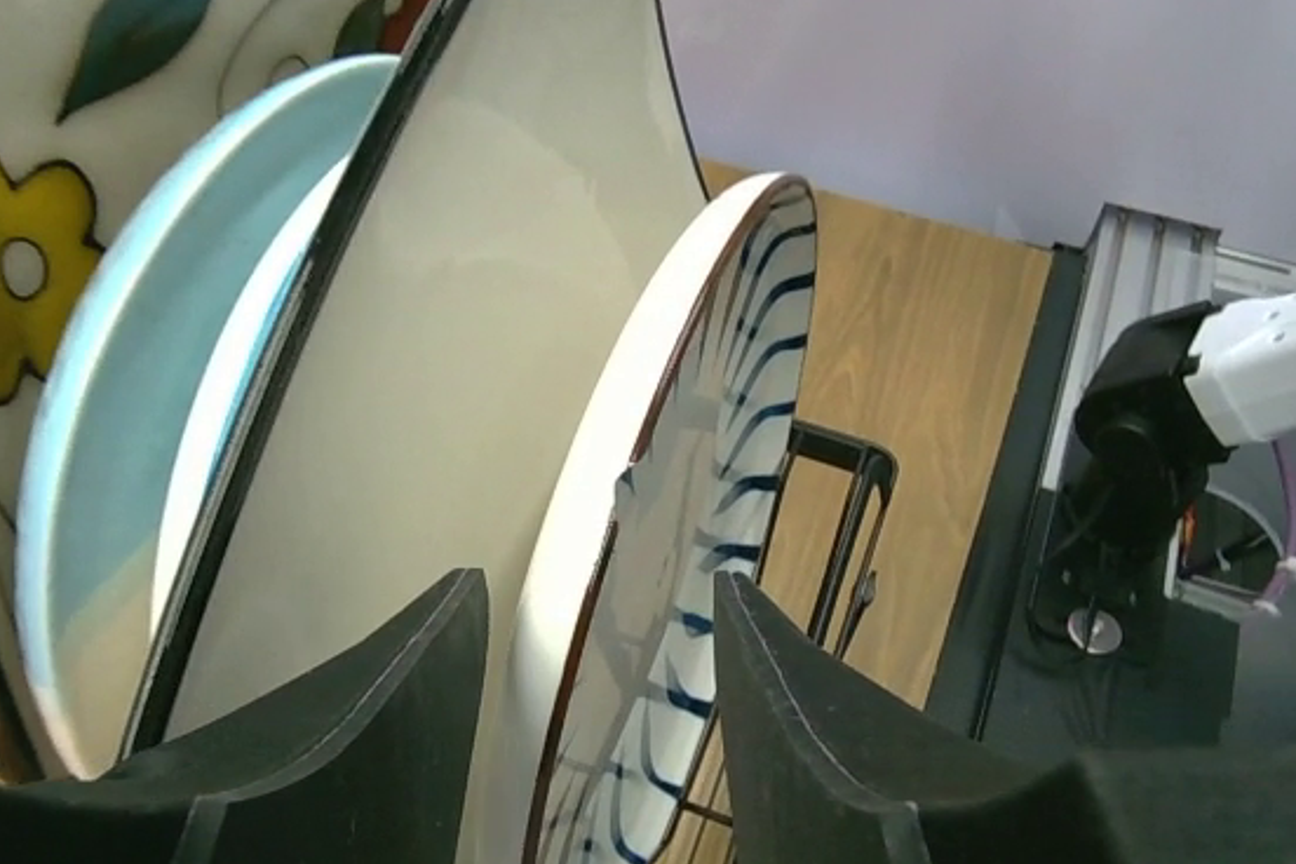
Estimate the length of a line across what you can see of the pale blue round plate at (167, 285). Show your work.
True size ≈ 12.1 cm
Edge pixels: (32, 688), (275, 87)
Size in the image = √((275 - 32)² + (688 - 87)²) = 648 px
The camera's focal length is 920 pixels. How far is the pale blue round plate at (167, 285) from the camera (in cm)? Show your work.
Depth = focal length × true size / size in the image = 920 × 12.1 / 648 = 17.2 cm
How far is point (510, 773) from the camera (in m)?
0.141
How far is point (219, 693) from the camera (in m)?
0.117
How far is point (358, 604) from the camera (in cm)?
13.9
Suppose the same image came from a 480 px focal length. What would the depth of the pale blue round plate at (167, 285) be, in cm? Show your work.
Depth = focal length × true size / size in the image = 480 × 12.1 / 648 = 9.0 cm
